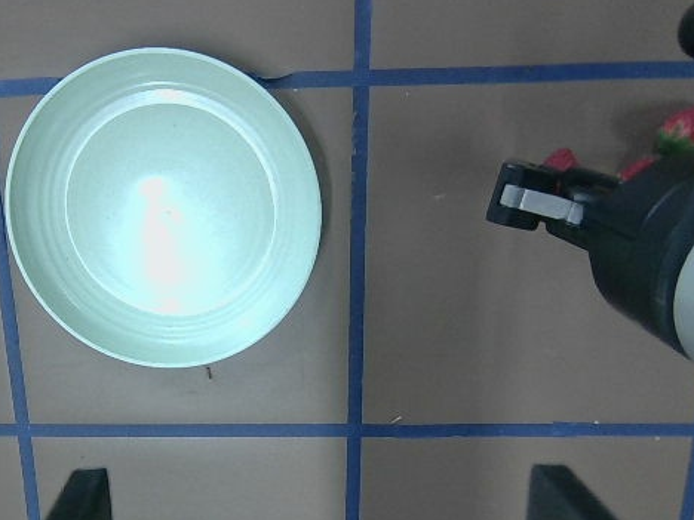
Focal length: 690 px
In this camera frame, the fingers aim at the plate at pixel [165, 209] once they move up.
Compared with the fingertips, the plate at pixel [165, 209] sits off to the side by 0.085 meters to the left.
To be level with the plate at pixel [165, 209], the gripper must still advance 0.300 meters.
